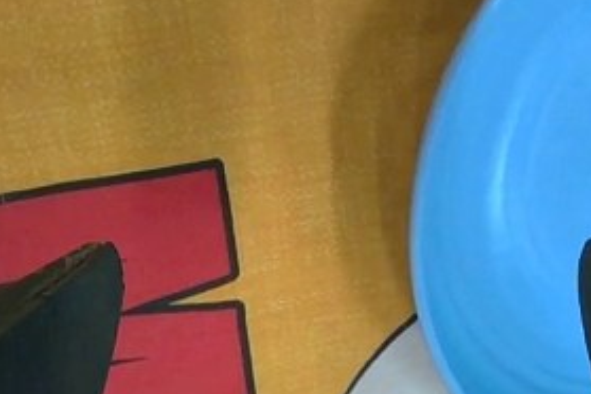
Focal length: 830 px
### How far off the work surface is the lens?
It's 7.9 inches up.

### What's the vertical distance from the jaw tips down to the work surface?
I'd estimate 2.8 inches.

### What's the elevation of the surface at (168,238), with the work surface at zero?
It's 0.0 inches up.

